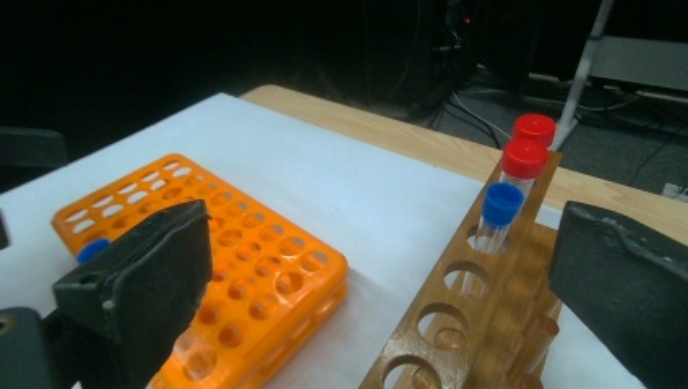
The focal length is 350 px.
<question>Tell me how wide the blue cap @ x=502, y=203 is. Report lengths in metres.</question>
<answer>0.013 metres</answer>
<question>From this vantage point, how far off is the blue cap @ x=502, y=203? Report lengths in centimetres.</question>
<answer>15.7 centimetres</answer>
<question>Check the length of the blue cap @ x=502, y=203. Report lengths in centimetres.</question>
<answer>2.0 centimetres</answer>
